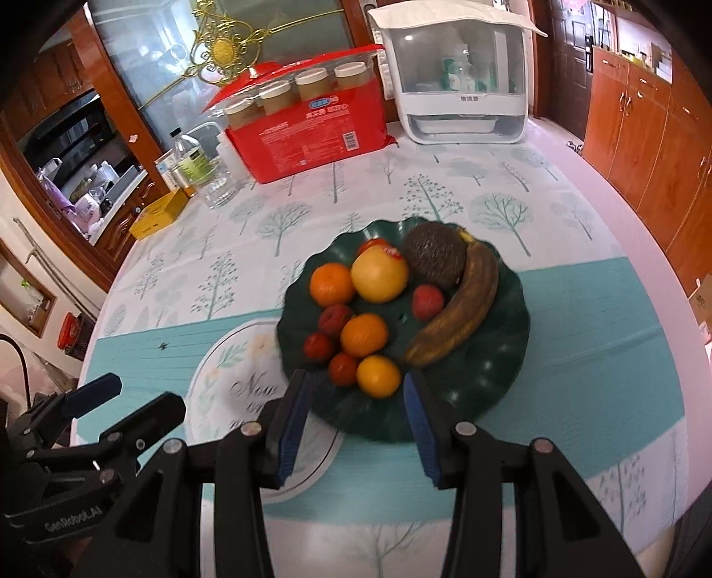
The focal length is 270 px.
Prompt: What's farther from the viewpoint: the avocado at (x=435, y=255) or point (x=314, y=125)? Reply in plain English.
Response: That would be point (x=314, y=125).

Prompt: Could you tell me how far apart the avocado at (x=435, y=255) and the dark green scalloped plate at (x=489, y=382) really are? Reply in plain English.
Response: Straight line: 11.9 cm.

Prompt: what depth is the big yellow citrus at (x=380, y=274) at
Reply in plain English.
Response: The depth is 24.1 cm.

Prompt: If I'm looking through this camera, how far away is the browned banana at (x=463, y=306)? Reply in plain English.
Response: Somewhere near 21.8 cm.

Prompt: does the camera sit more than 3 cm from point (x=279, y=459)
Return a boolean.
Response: True

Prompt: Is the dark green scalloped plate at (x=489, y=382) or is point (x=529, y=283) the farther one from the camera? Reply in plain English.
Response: The more distant is point (x=529, y=283).

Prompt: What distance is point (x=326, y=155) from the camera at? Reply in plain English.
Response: Depth: 46.4 cm.

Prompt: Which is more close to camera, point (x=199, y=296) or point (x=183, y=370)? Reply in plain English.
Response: That's point (x=183, y=370).

